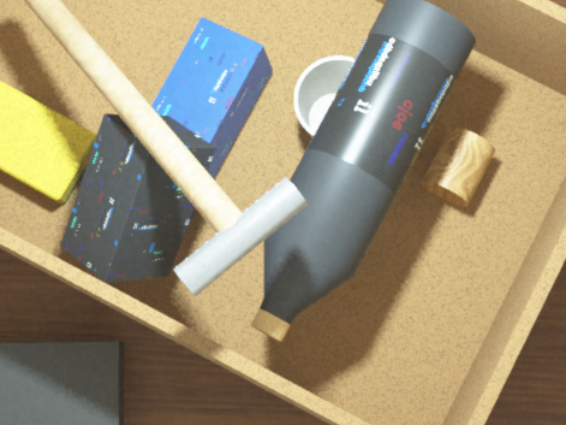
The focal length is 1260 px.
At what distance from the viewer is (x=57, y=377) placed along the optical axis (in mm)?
1151

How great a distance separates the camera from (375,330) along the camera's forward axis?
3.904ft

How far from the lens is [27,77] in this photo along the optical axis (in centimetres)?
123.1

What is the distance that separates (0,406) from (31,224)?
0.578ft

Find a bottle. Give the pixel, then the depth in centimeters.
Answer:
[362, 155], 104.9 centimeters

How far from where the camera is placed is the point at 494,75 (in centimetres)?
123.2

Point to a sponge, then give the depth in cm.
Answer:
(29,142), 118.8 cm

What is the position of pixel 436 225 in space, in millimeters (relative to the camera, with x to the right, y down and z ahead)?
(148, 13, 1207)

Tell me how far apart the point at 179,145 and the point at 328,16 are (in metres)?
0.311

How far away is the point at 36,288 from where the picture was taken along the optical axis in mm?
1200

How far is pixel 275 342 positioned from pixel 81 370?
0.183m

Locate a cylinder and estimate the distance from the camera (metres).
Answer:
(458, 166), 1.167 metres

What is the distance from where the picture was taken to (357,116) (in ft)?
3.467

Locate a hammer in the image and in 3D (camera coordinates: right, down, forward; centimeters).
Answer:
(171, 153), at (-8.8, -4.6, 98.9)

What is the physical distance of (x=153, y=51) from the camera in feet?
4.055

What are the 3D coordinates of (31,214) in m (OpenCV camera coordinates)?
(-0.241, 0.002, 1.209)

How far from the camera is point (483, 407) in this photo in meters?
1.013
